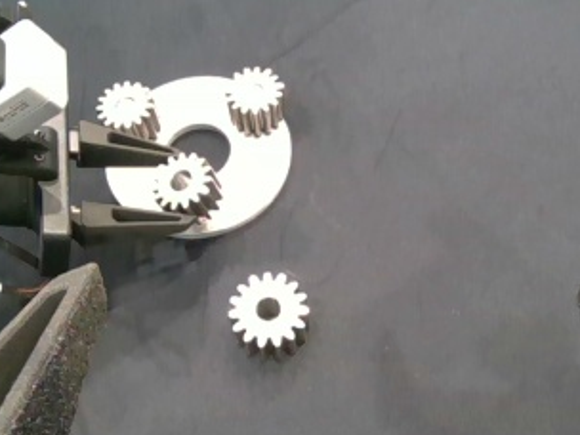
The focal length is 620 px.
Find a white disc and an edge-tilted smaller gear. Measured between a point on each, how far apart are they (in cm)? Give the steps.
White disc: pixel (189, 100), depth ≈ 46.8 cm
Edge-tilted smaller gear: pixel (126, 102), depth ≈ 43.7 cm
Difference across the image ≈ 4.2 cm
Depth difference = 46.8 - 43.7 = 3.1 cm
Straight-line distance = √(difference across the image² + depth difference²) = √(4.2² + 3.1²) = 5.2 cm
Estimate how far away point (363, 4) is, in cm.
50.8
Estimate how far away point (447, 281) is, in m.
0.419
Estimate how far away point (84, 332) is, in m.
0.114
